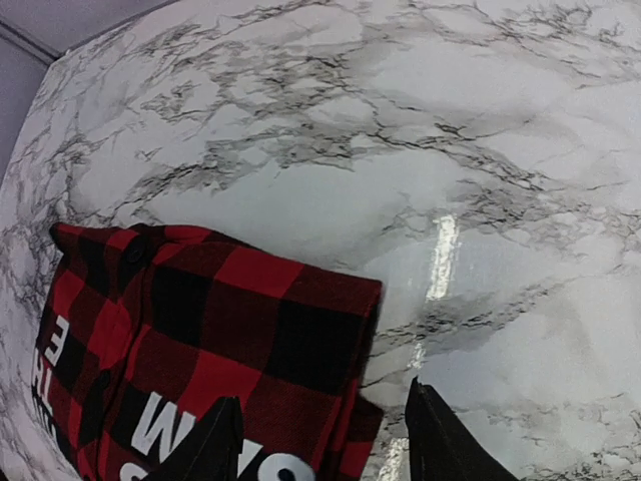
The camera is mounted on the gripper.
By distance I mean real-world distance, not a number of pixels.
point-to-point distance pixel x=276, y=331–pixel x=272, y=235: 2.7 inches
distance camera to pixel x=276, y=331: 6.2 inches
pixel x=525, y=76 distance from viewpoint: 6.7 inches
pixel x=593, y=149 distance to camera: 5.8 inches
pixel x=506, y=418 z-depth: 5.4 inches
